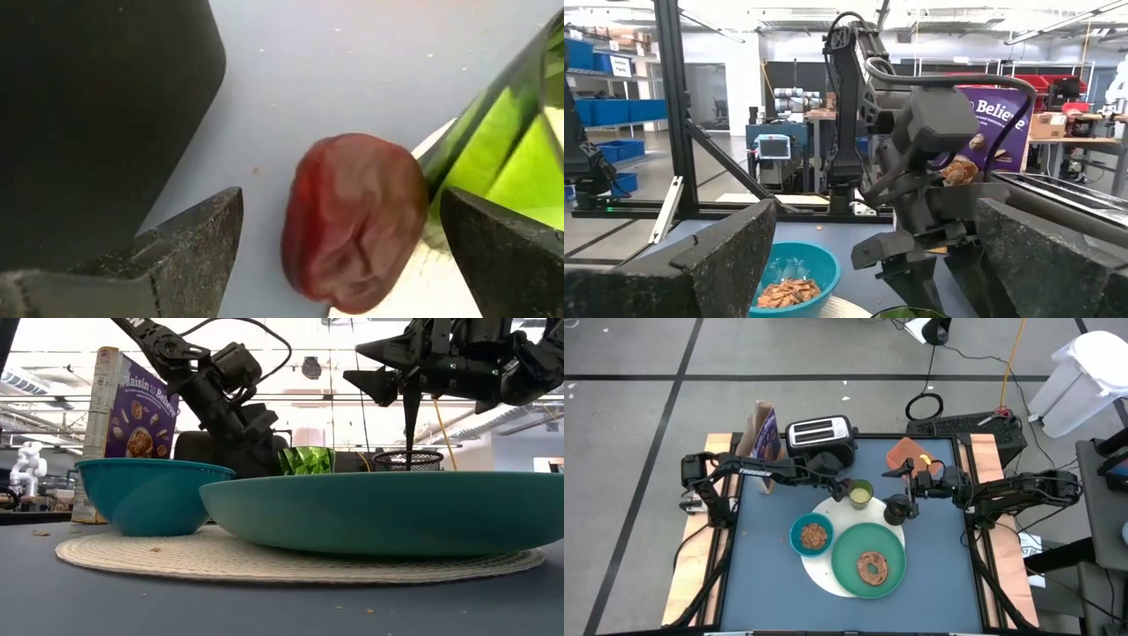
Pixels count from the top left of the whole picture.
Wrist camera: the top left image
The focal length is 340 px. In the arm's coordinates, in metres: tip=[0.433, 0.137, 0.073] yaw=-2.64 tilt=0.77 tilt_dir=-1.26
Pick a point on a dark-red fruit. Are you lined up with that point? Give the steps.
Dark-red fruit: pixel (355, 216)
Going straight down, the gripper lands at: (335, 216)
Gap right in the image ≈ 0.008 m
Gap up in the image ≈ 0.000 m
Image right, in the arm's axes = (cos(yaw), sin(yaw)) = (cos(-2.64), sin(-2.64)) = (-0.877, -0.481)
Image up, in the arm's axes = (-sin(yaw), cos(yaw)) = (0.481, -0.877)
Move = gap right × image right + gap up × image up = 0.008 × (-0.877, -0.481) + 0.000 × (0.481, -0.877) = (-0.007, -0.004) m
New position = tip + move = (0.433, 0.137) + (-0.007, -0.004) = (0.426, 0.133) m
Length of the move = √((-0.007)² + (-0.004)²) = 0.008 m
Lined up (within 0.02 m)? 0.008 < 0.02, so yes
